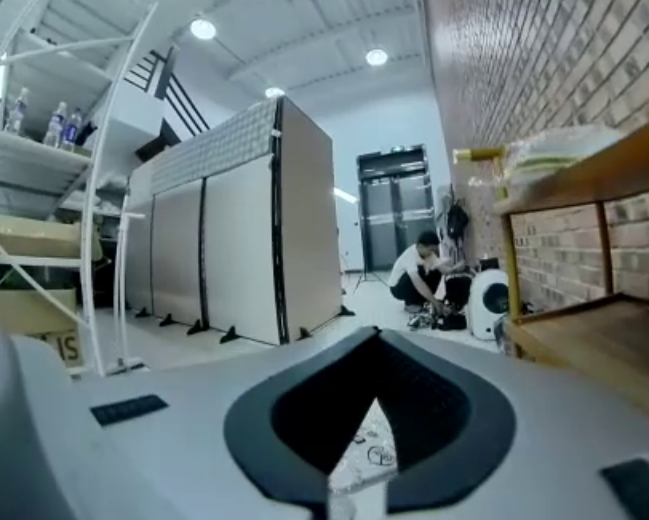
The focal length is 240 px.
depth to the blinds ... No blinds in view
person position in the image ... (421, 269)
